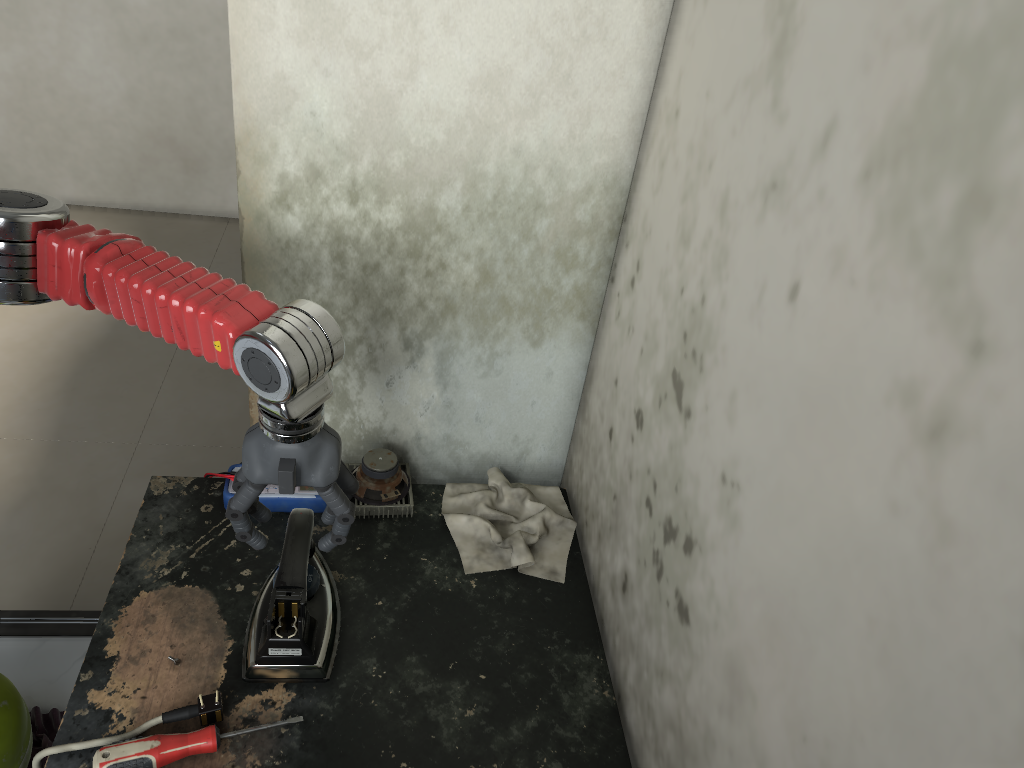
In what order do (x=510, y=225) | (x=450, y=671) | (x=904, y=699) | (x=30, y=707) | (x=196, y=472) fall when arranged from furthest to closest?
(x=196, y=472)
(x=30, y=707)
(x=510, y=225)
(x=450, y=671)
(x=904, y=699)

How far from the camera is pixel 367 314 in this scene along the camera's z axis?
1064mm

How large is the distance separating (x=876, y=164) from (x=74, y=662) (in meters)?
1.41

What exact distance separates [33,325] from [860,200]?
2.15 meters

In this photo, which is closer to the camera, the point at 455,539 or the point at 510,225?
the point at 510,225

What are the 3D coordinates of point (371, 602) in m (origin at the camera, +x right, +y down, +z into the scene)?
(-0.174, 0.270, 1.007)

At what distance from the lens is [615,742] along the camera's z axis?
89.8 centimetres

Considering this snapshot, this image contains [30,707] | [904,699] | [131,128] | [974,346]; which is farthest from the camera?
[131,128]

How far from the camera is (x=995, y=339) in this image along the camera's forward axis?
1.320ft

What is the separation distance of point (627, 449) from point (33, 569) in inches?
46.15

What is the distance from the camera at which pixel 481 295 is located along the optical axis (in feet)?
3.50

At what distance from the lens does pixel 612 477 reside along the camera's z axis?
1016mm

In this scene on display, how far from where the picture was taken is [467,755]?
33.93 inches

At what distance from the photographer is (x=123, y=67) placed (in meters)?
2.46

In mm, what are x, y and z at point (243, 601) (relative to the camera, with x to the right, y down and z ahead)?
(-323, 262, 981)

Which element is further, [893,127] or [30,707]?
[30,707]

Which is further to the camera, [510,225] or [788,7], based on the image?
[510,225]

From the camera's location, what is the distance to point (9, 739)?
1067 mm

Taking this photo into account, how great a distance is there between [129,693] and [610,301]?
71.9 centimetres

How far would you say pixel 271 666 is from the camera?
88.4 centimetres

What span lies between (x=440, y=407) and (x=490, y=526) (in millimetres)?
185

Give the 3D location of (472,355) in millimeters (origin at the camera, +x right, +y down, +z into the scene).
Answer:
(-54, -39, 1120)

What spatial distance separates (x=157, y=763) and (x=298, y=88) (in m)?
0.71
